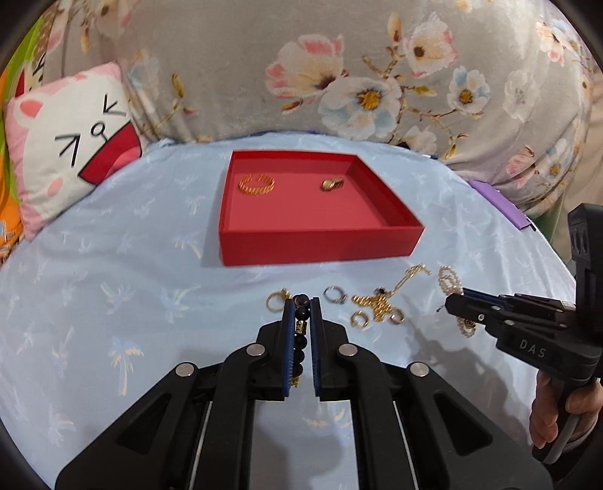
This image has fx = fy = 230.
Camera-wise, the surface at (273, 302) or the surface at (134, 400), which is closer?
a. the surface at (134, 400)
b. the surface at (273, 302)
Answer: a
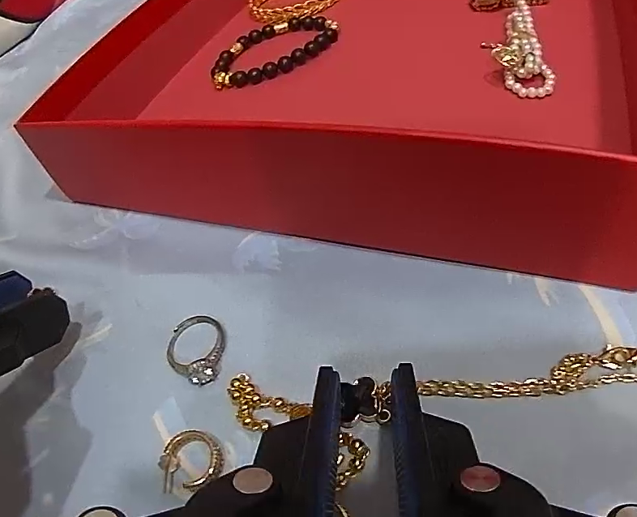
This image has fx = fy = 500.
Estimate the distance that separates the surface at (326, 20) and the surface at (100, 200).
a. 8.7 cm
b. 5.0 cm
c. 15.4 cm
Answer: c
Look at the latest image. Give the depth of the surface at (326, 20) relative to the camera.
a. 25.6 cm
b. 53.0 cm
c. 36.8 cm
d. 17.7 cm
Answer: a
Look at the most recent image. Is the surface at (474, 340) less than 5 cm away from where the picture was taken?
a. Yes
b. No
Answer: b
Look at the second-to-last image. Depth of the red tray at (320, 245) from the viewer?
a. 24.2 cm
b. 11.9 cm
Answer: a
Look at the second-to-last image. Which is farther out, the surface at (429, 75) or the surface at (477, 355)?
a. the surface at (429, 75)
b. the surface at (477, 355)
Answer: a
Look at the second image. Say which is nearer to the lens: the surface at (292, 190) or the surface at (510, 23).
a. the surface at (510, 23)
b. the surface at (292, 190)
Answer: b
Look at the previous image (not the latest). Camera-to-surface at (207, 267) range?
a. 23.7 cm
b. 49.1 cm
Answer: a
